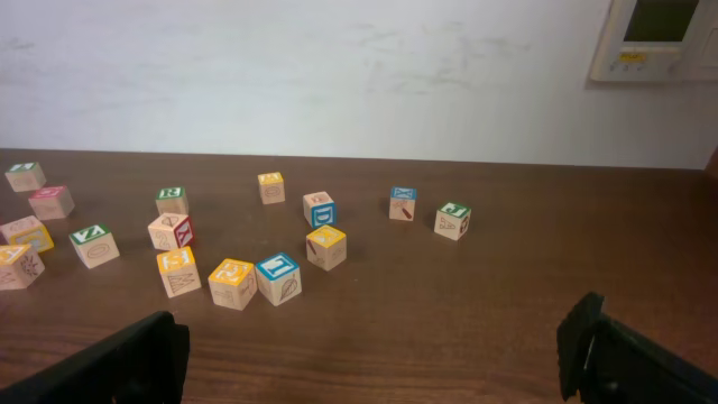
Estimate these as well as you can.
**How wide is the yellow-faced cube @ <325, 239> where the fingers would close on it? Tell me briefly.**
Looks like 4.1 centimetres.

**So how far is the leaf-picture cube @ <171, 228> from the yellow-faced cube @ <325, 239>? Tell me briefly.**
16.8 centimetres or so.

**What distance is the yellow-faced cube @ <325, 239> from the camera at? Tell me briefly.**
Estimated at 37.3 centimetres.

